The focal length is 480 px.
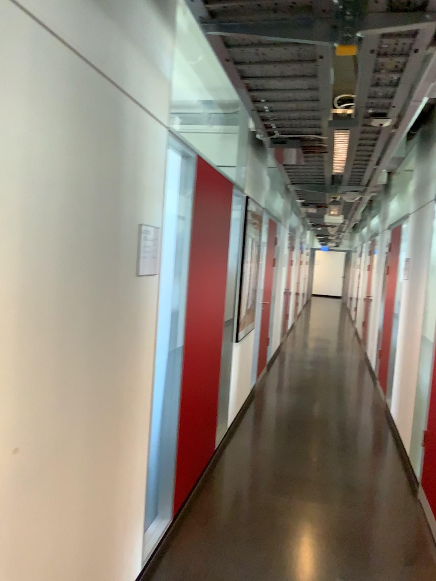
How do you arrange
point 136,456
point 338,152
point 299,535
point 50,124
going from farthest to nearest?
point 338,152
point 299,535
point 136,456
point 50,124

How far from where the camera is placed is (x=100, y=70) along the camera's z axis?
4.96 feet

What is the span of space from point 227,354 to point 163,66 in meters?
2.37

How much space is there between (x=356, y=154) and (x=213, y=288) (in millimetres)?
1317

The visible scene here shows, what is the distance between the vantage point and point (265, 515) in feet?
9.78

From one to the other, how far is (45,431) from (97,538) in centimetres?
66

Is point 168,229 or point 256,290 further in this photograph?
point 256,290

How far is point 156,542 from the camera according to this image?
8.25 feet

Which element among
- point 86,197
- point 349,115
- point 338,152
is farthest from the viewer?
point 338,152

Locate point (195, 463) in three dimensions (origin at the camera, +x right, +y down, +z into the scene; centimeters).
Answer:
(-14, 117, 316)

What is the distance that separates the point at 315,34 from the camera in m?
1.50

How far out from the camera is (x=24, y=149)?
1.18m

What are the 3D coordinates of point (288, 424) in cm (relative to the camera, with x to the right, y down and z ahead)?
(68, 133, 459)

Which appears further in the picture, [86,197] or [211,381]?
[211,381]

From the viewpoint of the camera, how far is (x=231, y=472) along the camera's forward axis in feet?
11.7

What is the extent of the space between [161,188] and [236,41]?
773mm

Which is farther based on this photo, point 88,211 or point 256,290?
point 256,290

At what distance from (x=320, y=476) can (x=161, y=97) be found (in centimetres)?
286

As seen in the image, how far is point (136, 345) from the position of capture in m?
2.00

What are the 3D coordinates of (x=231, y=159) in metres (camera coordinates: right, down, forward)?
(0.12, -1.04, 4.00)

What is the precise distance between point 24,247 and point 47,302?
190 millimetres

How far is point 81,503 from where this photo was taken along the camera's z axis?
1.64 meters

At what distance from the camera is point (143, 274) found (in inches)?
78.9
